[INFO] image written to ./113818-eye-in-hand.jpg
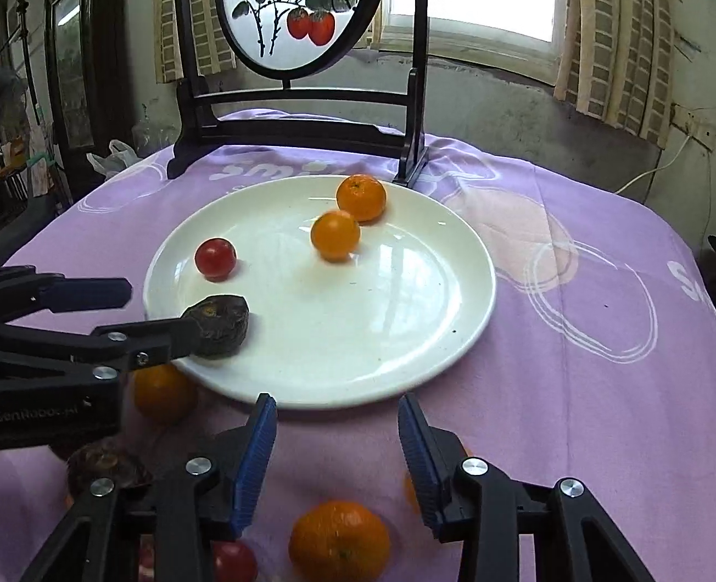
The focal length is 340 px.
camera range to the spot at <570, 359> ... 20.5 cm
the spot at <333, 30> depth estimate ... 28.5 cm
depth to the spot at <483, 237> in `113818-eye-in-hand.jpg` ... 30.4 cm
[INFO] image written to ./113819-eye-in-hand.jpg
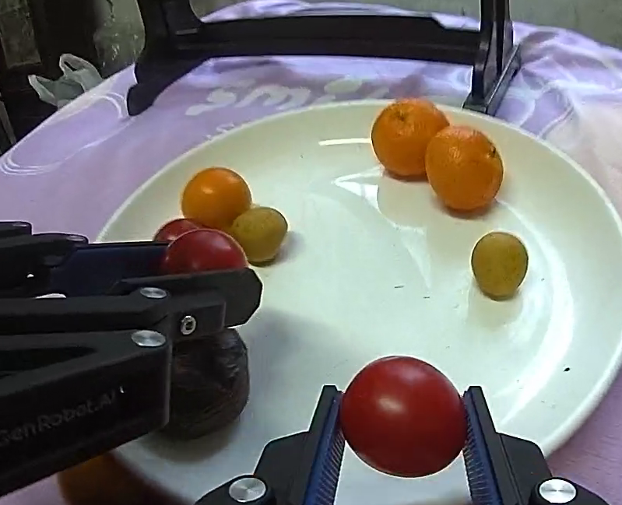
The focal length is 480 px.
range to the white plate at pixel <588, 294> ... 17.2 cm
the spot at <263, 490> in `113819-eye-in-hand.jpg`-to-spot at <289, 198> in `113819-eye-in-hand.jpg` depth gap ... 20.1 cm
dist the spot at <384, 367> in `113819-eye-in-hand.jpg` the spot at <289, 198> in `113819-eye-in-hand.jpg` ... 18.1 cm
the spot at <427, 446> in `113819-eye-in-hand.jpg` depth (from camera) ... 9.7 cm
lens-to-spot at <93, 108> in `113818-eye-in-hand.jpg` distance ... 94.4 cm
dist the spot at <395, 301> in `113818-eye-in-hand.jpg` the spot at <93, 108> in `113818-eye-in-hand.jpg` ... 155.7 cm
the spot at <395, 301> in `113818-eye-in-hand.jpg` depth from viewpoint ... 23.9 cm
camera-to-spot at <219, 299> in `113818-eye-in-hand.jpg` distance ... 20.0 cm
